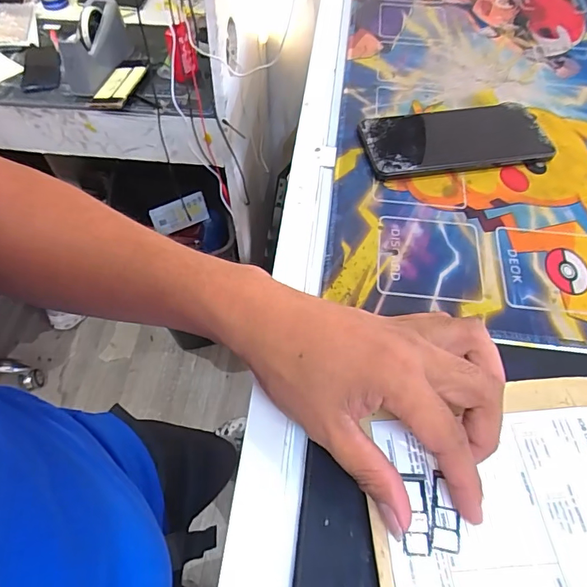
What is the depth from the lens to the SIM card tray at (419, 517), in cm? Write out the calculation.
Edge pixels: (417, 475), (416, 556)
True size parallel to the image plane ≈ 4.3 cm
Size in the image = √((417 - 416)² + (556 - 475)²) = 81 px
Focal length ≈ 450 px
Depth = focal length · true size / size in the image = 450 · 4.3 / 81 = 23.9 cm
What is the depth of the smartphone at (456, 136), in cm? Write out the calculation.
Edge pixels: (364, 151), (542, 131)
True size parallel to the image plane ≈ 16.1 cm
Size in the image = √((542 - 364)² + (151 - 131)²) = 179 px
Depth = focal length · true size / size in the image = 450 · 16.1 / 179 = 40.5 cm
